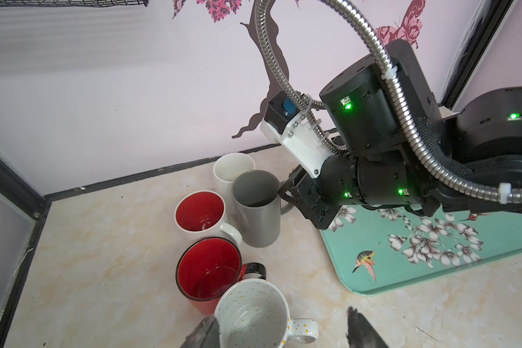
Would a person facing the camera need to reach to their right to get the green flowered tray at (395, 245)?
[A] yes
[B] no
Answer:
[B] no
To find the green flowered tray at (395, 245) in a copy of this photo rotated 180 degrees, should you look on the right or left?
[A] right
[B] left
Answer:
[B] left
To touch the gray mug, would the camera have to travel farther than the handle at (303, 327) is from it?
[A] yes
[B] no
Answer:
[A] yes
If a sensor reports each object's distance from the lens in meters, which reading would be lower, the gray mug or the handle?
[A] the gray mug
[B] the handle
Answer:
[B] the handle
